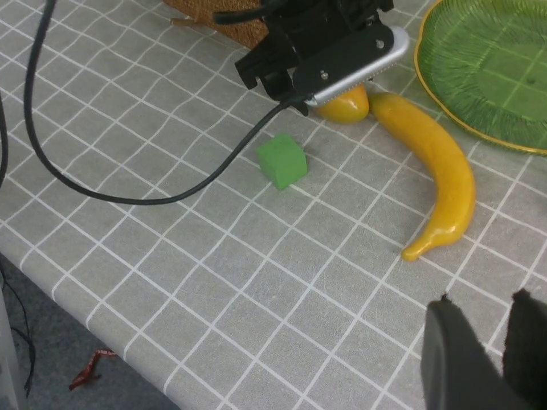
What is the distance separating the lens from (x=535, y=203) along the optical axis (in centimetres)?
47.0

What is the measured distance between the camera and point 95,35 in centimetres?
66.4

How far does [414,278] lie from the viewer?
445mm

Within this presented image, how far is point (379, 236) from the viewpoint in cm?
47.0

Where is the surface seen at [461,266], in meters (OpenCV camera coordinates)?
(0.163, 0.053, 0.446)

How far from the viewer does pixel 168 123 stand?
0.572 meters

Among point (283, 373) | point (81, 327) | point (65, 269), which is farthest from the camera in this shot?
point (81, 327)

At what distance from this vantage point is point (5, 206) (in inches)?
21.11

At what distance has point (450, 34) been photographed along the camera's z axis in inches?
22.65

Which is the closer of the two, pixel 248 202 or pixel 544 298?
pixel 544 298

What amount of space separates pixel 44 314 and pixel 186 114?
974 mm

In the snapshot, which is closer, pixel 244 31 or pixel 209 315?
pixel 209 315

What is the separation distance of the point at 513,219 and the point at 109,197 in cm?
38.5

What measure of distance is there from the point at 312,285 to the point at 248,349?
0.078 m

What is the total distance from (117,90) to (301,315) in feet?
1.147

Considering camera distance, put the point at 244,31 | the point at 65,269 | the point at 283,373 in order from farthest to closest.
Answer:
the point at 244,31 → the point at 65,269 → the point at 283,373

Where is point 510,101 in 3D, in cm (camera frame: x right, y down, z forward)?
(24.3, -10.6, 53.2)

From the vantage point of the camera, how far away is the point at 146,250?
490 millimetres

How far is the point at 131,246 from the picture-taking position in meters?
0.494

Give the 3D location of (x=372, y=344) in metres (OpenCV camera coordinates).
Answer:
(0.081, 0.114, 0.419)

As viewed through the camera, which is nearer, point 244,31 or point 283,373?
point 283,373

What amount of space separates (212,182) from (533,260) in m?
0.303

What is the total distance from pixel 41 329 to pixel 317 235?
1075 millimetres
